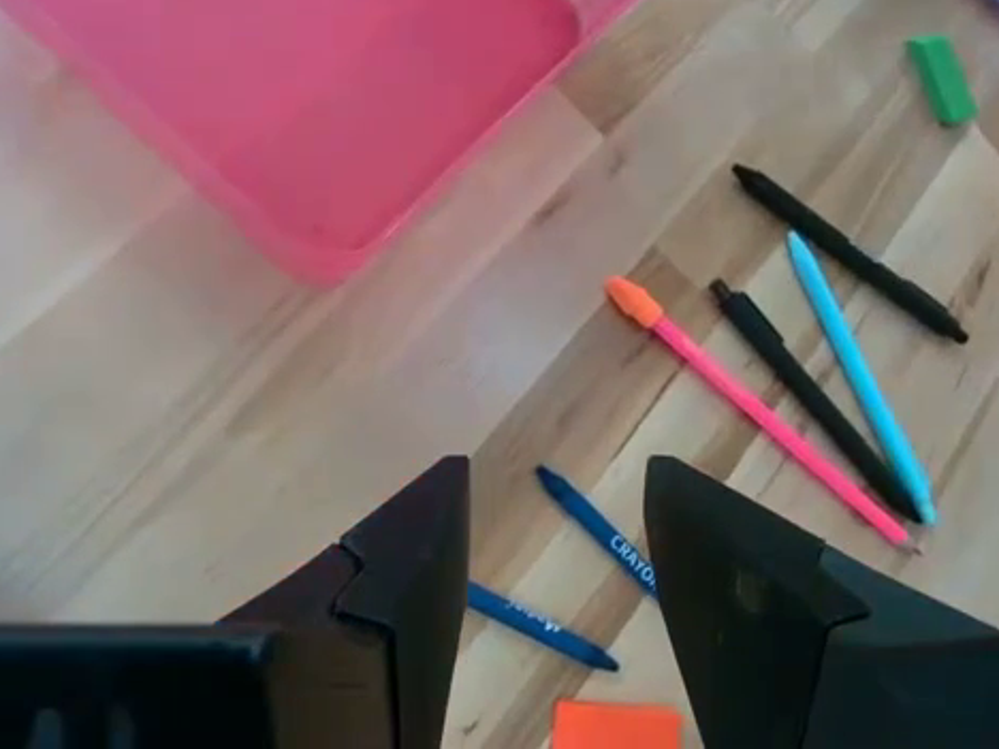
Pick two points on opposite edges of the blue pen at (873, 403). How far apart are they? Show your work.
Real span: about 14.5 cm
Opposite edges: (788, 237), (935, 521)
Apparent span = sqrt((935 - 788)^2 + (521 - 237)^2) = 320 px
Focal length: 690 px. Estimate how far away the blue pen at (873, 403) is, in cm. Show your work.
Distance from the camera = focal length * real span / apparent span = 690 * 14.5 / 320 = 31.3 cm
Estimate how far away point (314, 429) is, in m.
0.239
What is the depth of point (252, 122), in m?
0.245
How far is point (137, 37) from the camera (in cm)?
23.7
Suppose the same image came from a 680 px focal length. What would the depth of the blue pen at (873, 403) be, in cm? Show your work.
Distance from the camera = focal length * real span / apparent span = 680 * 14.5 / 320 = 30.8 cm
